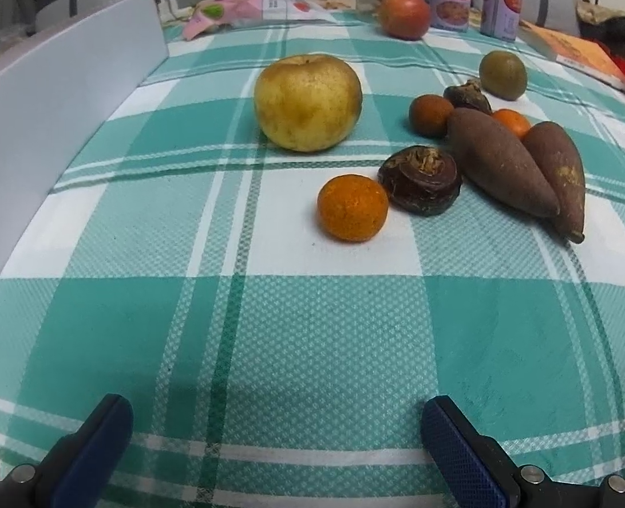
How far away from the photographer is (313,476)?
3.80 inches

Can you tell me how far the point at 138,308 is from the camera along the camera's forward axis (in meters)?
0.139

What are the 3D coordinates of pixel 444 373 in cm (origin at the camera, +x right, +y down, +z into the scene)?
(5.0, 4.2, 11.8)

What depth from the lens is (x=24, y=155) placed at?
173 millimetres

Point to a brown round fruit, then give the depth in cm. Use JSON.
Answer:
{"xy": [428, 114], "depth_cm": 20.6}

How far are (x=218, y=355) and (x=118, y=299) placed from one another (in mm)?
59

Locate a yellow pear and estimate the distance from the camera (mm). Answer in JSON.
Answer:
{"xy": [307, 101], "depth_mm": 174}

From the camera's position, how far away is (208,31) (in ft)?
1.413

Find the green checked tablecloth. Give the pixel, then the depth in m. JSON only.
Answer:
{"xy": [279, 331], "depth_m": 0.132}

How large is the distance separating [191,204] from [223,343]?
0.087 meters

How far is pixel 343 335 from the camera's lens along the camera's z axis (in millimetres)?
130

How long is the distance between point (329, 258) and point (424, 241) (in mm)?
46

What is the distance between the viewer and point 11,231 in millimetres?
166

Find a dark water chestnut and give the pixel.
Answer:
(419, 179)

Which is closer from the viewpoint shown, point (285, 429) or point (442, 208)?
point (285, 429)

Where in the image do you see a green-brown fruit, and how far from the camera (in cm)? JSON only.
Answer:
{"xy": [501, 73], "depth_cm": 25.7}

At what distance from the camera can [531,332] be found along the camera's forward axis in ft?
0.416

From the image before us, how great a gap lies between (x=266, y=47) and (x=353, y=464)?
405mm

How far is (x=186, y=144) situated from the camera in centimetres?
22.1

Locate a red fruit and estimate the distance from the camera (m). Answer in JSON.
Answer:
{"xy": [403, 14], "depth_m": 0.345}

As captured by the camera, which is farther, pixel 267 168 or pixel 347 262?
pixel 267 168

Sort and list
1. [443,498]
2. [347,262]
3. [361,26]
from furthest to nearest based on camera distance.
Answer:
[361,26]
[347,262]
[443,498]

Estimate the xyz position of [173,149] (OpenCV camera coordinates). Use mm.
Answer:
(-91, -73, 218)
